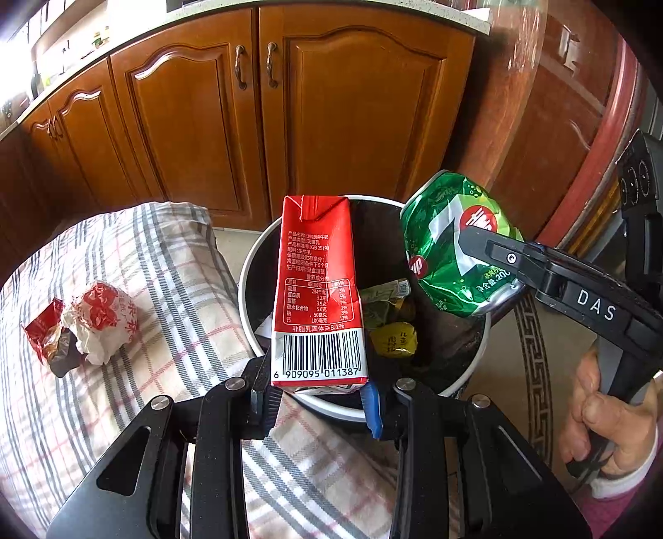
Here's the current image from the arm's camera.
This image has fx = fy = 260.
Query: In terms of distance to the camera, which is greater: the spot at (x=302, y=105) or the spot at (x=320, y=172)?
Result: the spot at (x=320, y=172)
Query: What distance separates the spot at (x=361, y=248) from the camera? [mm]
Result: 290 mm
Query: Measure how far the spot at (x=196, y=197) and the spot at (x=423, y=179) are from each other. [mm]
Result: 697 mm
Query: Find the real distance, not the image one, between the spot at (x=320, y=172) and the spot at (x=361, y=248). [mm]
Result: 430 mm
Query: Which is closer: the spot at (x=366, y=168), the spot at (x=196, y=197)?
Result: the spot at (x=366, y=168)
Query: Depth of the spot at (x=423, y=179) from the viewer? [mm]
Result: 607 mm
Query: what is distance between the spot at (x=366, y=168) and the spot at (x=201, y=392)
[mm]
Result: 617 mm
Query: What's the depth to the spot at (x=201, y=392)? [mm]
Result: 147 mm
